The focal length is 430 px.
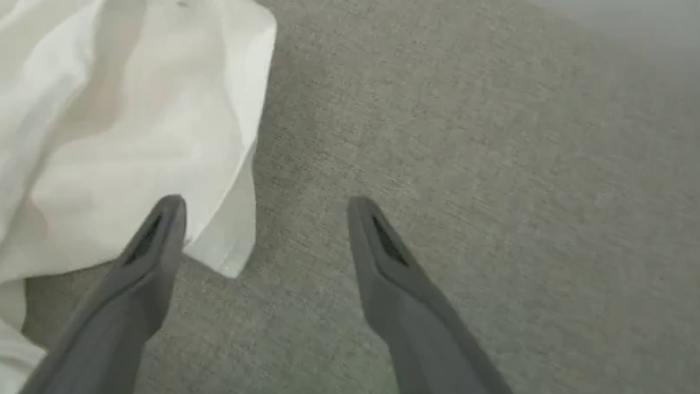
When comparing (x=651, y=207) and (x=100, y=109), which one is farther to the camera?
(x=651, y=207)

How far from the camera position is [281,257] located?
0.490 ft

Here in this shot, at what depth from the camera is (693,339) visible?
18.3cm

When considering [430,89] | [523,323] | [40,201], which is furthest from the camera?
[430,89]

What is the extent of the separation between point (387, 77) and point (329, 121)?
3.6cm

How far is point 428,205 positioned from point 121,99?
0.119 metres

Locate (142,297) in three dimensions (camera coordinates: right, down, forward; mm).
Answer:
(-40, 20, 78)

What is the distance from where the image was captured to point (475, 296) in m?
0.164

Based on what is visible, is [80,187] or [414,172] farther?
[414,172]

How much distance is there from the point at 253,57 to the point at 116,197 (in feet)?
0.219

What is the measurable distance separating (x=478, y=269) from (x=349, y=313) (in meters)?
0.051

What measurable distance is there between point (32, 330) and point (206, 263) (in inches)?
2.32

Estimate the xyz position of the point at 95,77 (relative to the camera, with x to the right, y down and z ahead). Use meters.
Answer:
(-0.087, -0.041, 0.130)

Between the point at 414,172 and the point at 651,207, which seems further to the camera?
the point at 651,207

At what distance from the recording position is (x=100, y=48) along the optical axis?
131mm

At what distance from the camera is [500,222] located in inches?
6.97

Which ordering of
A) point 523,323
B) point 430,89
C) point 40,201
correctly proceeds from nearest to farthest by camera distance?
point 40,201, point 523,323, point 430,89

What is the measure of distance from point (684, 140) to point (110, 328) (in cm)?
25.2

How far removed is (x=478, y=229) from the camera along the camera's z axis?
173mm

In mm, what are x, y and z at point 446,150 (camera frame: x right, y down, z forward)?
(38, -19, 182)

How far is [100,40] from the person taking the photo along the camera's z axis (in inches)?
5.13

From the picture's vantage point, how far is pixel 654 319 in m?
0.182

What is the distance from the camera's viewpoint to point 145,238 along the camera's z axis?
0.088 meters
